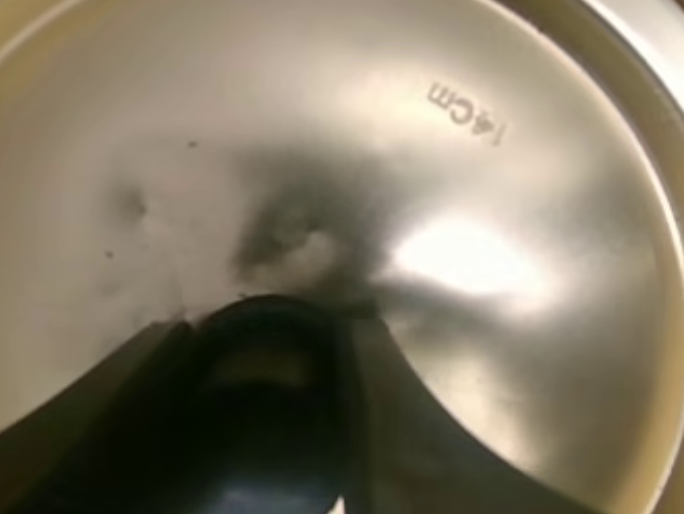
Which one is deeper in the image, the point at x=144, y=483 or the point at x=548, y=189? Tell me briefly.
That would be the point at x=548, y=189.

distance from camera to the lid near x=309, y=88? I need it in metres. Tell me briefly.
Estimated at 0.132 m.

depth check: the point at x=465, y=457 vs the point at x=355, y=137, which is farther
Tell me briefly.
The point at x=355, y=137 is deeper.

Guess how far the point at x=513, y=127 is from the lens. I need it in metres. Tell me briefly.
Its depth is about 0.132 m.

